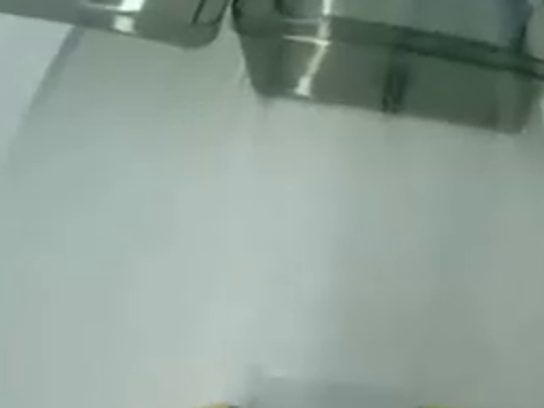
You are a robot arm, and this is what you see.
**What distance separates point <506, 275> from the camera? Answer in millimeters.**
approx. 143 millimeters

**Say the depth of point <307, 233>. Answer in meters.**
approx. 0.158 meters

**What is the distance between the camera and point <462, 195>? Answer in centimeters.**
approx. 15.7 centimeters

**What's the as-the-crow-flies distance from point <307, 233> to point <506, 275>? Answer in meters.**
approx. 0.074 meters

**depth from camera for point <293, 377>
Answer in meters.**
approx. 0.139 meters

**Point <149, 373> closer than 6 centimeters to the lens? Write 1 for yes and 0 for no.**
0

